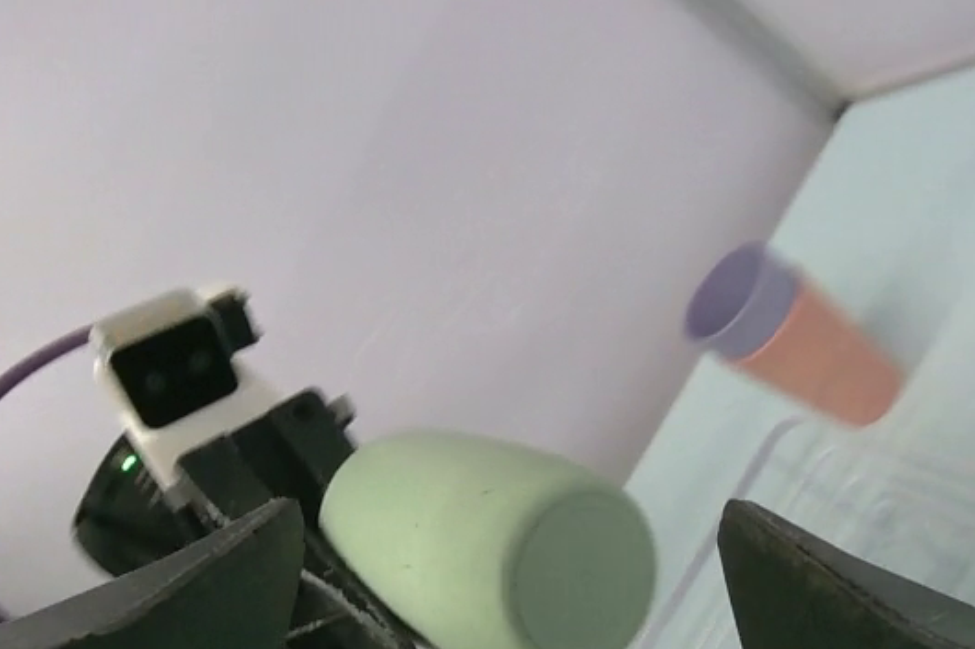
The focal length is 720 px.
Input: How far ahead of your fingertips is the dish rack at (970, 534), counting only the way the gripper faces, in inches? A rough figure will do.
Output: 6 in along the approach axis.
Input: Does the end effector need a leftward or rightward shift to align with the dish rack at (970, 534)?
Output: right
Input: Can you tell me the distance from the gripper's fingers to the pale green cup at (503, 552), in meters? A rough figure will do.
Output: About 0.03 m.
